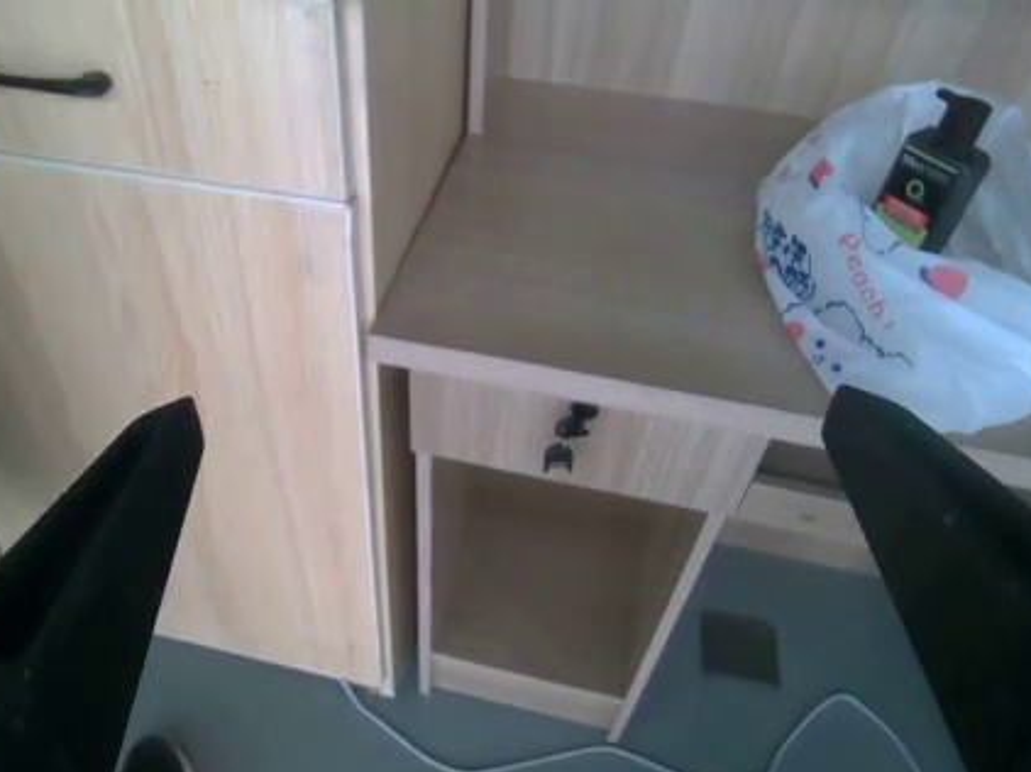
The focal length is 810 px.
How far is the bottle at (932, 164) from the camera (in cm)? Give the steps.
Physical size ~ 5.8 cm
Endpoints: (903, 148), (975, 189)
Size in the image = sqrt((975 - 903)**2 + (189 - 148)**2) = 83 px
Distance from the camera = focal length * physical size / size in the image = 810 * 5.8 / 83 = 56.6 cm
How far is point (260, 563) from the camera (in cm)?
81.9
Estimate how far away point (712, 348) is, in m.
0.566
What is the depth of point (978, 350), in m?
0.478
